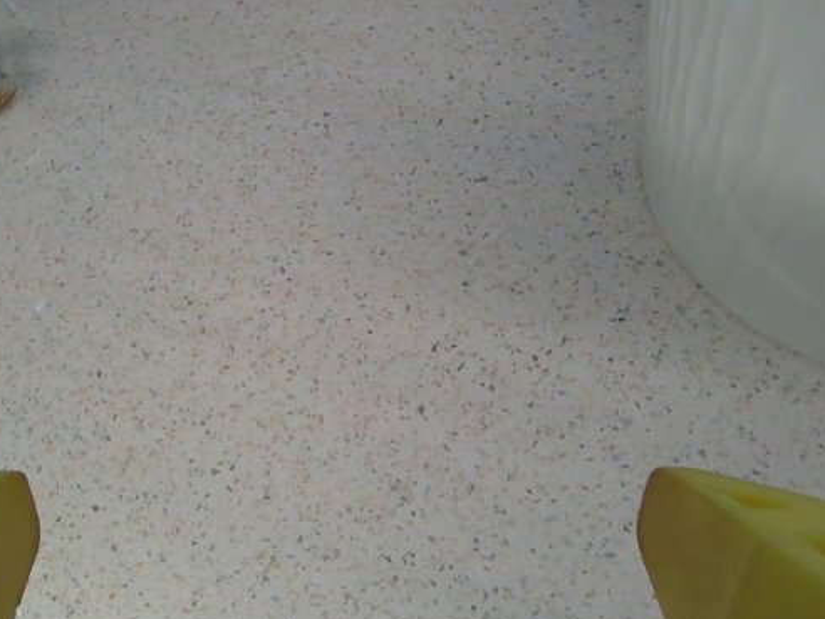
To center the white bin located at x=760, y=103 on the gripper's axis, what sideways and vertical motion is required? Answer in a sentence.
The gripper should go 11.4 cm to the right and 3.3 cm up.
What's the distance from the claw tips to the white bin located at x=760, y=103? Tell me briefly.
15.9 cm in a straight line.
